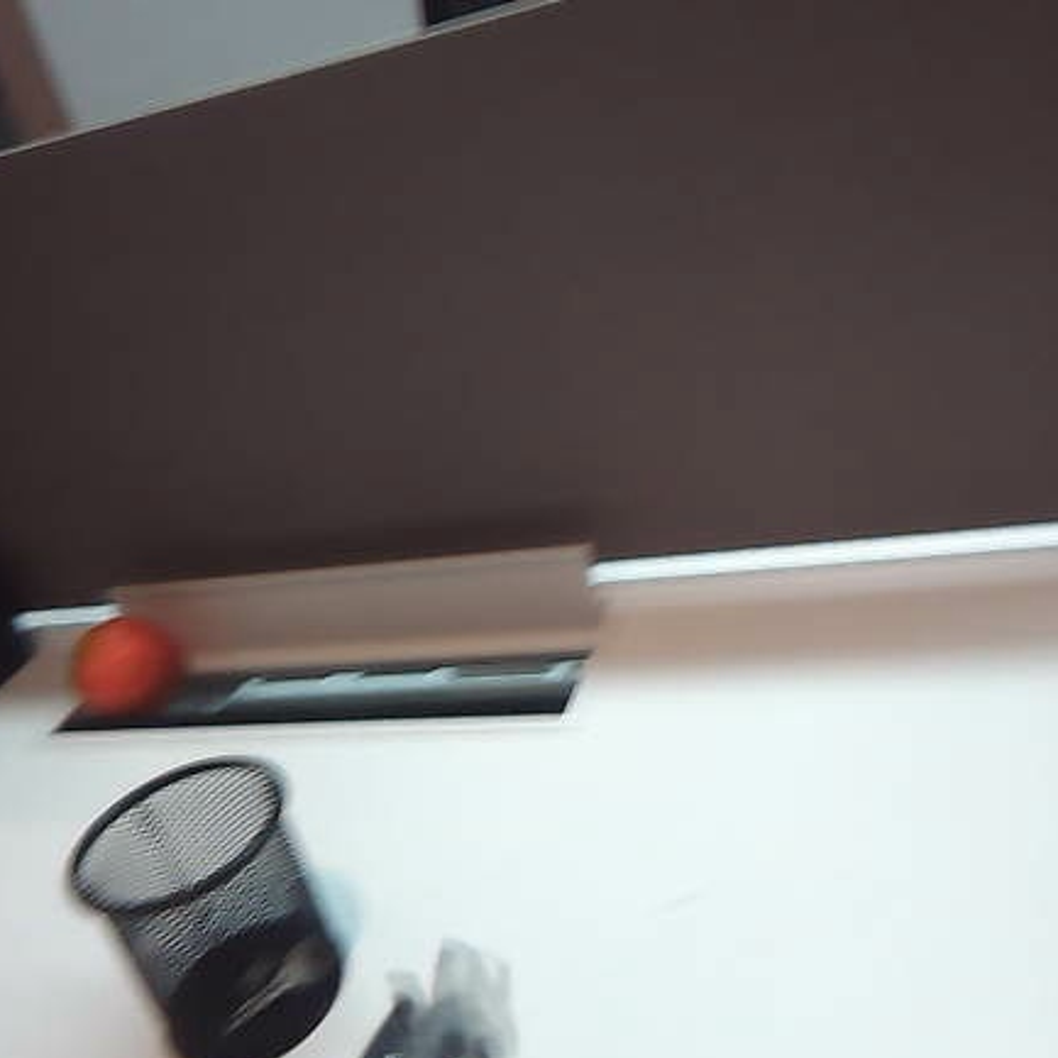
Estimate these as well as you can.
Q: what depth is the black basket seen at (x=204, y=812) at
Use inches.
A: About 19.7 in.
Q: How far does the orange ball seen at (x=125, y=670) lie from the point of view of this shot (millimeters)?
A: About 748 mm.
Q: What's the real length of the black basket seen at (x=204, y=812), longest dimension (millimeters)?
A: About 129 mm.
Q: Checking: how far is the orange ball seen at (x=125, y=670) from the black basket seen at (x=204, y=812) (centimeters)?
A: About 28.2 cm.
